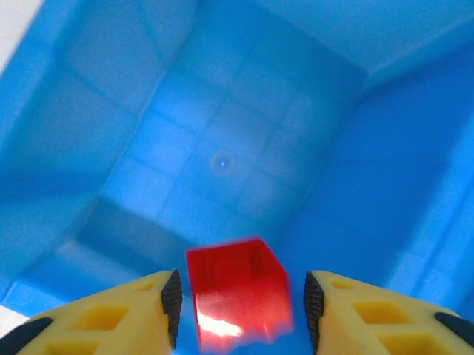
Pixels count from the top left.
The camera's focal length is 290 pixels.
jaw tip to the red lego @ <239, 281> distance (cm): 0.3
